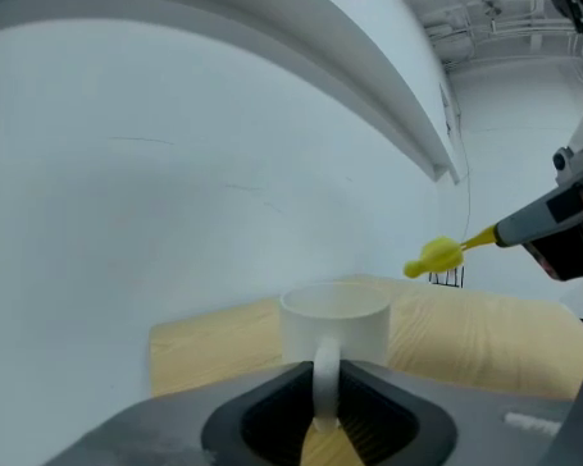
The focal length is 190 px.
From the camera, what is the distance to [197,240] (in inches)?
13.25

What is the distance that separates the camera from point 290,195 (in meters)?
0.46

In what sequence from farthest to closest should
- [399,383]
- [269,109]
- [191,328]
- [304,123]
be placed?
[304,123] > [269,109] > [191,328] > [399,383]

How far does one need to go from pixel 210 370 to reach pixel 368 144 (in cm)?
78.7

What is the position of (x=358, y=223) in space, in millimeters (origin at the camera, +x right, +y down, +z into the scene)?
(226, -36, 638)

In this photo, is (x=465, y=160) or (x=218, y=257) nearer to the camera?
(x=218, y=257)

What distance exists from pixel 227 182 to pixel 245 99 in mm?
190

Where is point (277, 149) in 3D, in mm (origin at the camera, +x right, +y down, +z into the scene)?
(-34, -193, 436)

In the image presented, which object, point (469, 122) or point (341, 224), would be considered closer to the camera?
point (341, 224)

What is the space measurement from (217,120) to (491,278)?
2462 mm

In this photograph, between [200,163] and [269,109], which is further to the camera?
[269,109]

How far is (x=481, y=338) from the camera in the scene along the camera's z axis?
15.8cm

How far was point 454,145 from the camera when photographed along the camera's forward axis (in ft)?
4.63

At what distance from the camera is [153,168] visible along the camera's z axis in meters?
0.29

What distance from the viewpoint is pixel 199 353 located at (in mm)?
207

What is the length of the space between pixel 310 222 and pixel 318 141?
0.23 m

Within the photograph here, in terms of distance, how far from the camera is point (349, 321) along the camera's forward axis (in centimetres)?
10.0

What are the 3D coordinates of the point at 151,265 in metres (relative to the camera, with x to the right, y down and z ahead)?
(-0.232, 0.047, 0.286)

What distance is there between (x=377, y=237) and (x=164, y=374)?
758mm

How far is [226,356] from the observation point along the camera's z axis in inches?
8.00

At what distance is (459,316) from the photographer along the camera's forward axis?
231mm

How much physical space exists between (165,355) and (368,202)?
0.70 metres

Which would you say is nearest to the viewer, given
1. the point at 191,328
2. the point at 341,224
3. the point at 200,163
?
the point at 191,328
